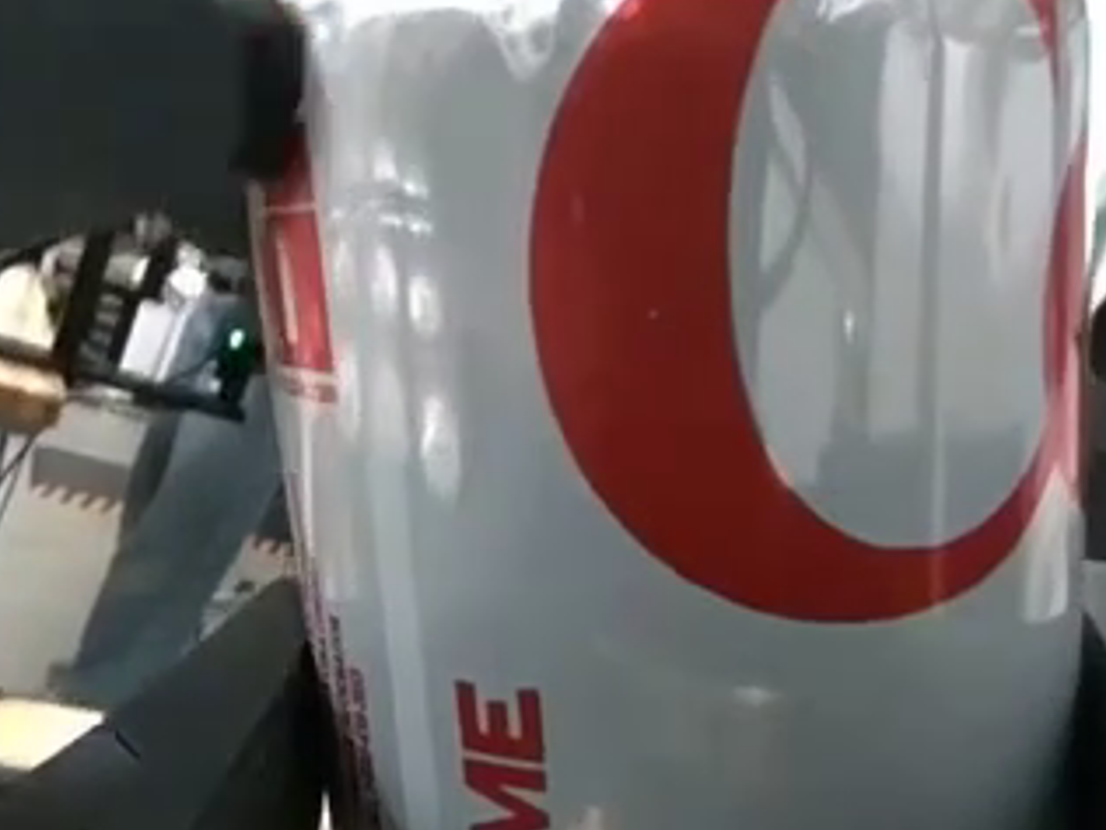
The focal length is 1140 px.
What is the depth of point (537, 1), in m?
0.07
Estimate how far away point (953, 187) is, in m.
0.07
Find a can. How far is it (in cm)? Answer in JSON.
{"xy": [673, 215], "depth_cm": 6.7}
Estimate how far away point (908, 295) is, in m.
0.07
